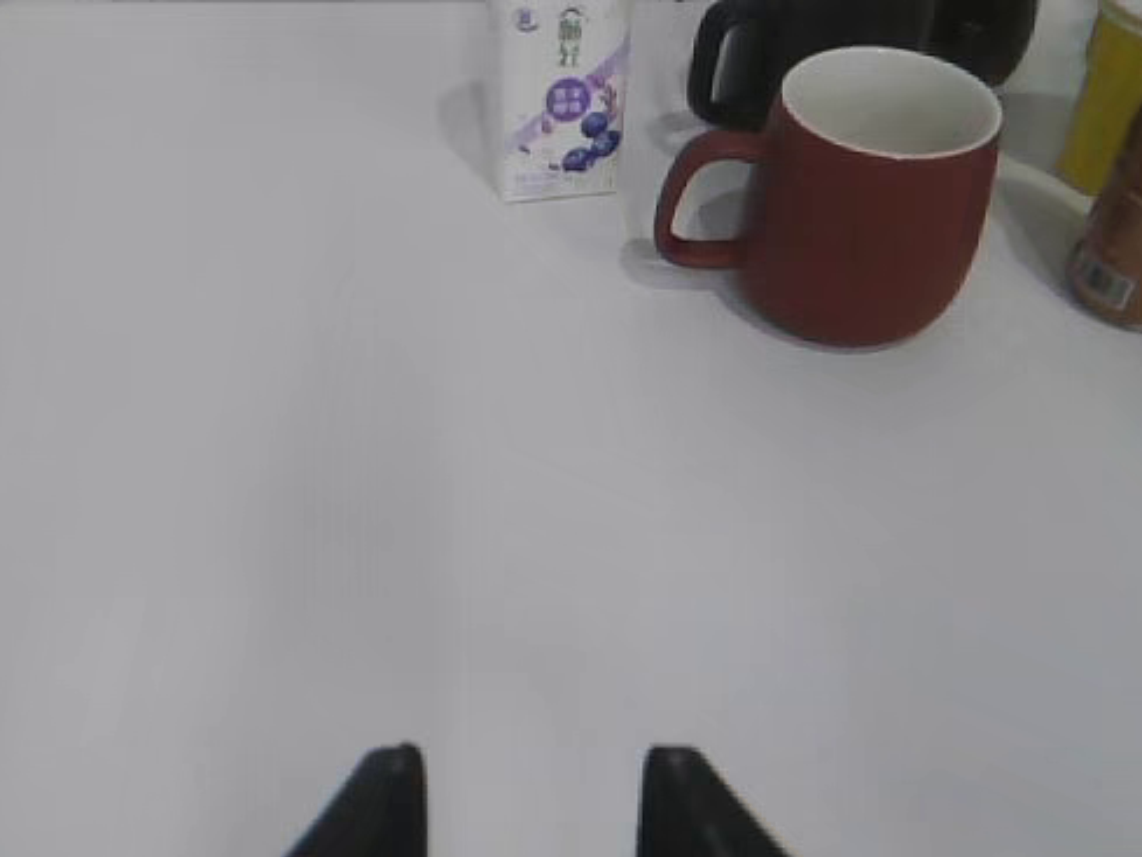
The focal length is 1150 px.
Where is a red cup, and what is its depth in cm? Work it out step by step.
Position in the image: (823, 204)
Edges: (696, 140), (979, 234)
Size in the image = sqrt((979 - 696)^2 + (234 - 140)^2) = 298 px
Physical size ≈ 10.5 cm
Distance from the camera = focal length * physical size / size in the image = 1150 * 10.5 / 298 = 40.5 cm
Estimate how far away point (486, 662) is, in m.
0.340
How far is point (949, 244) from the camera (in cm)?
40.1
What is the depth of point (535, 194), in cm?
49.7
